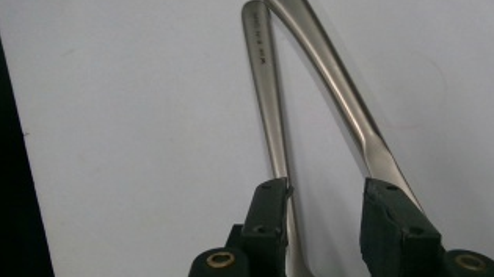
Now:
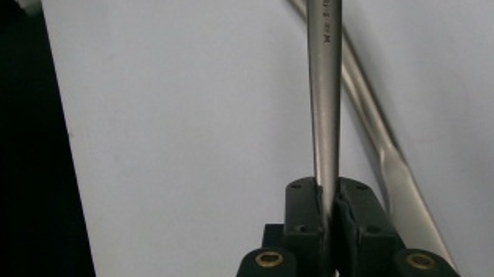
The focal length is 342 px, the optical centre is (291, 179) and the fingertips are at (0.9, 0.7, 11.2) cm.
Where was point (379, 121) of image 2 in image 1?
[359, 109]
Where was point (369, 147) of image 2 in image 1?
[349, 135]
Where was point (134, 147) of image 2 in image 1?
[97, 145]
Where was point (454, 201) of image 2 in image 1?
[438, 185]
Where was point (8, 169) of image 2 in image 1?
out of view
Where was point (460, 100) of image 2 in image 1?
[438, 87]
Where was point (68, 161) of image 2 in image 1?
[23, 163]
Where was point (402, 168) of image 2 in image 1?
[385, 154]
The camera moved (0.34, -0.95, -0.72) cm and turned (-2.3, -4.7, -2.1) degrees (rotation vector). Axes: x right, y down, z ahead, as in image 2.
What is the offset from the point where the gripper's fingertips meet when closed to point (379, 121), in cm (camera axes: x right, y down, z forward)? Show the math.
In image 1: (359, 109)
Lens distortion: small
Corrected for the turn = (359, 109) rotated by (2.3, 4.7, 2.1) degrees = (392, 96)
Shift in y = 96 - 121 = -25 px
Pixels from centre = 96 - 179 = -83 px
Depth = (focal length · move down - pixels from centre · move ahead) / shift = (342 · (-0.95) - (-83) · (-0.72)) / (-25) = (-324.9 - 59.76) / (-25) = -384.66 / (-25) = 15.4 cm
Right of the camera = (x - centre x) · depth / focal length = (379 - 291) · 15.4 / 342 = 4.0 cm
Down from the camera = (y - centre y) · depth / focal length = (121 - 179) · 15.4 / 342 = -2.6 cm
From the fingertips = (right, down, depth) - fingertips = (4.0, -2.6, 15.4) - (0.9, 0.7, 11.2) = (3.1, -3.3, 4.2) cm
Would closing now pinch that exact spot? no
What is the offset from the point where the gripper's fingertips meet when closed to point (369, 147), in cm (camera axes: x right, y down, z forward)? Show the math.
In image 1: (349, 135)
Lens distortion: small
Corrected for the turn = (349, 135) rotated by (2.3, 4.7, 2.1) degrees = (381, 123)
Shift in y = 123 - 147 = -24 px
Pixels from centre = 123 - 179 = -56 px
Depth = (focal length · move down - pixels from centre · move ahead) / shift = (342 · (-0.95) - (-56) · (-0.72)) / (-24) = (-324.9 - 40.32) / (-24) = -365.22 / (-24) = 15.2 cm
Right of the camera = (x - centre x) · depth / focal length = (369 - 291) · 15.2 / 342 = 3.5 cm
Down from the camera = (y - centre y) · depth / focal length = (147 - 179) · 15.2 / 342 = -1.4 cm
From the fingertips = (right, down, depth) - fingertips = (3.5, -1.4, 15.2) - (0.9, 0.7, 11.2) = (2.6, -2.1, 4.0) cm
Would closing now pinch that exact spot? no
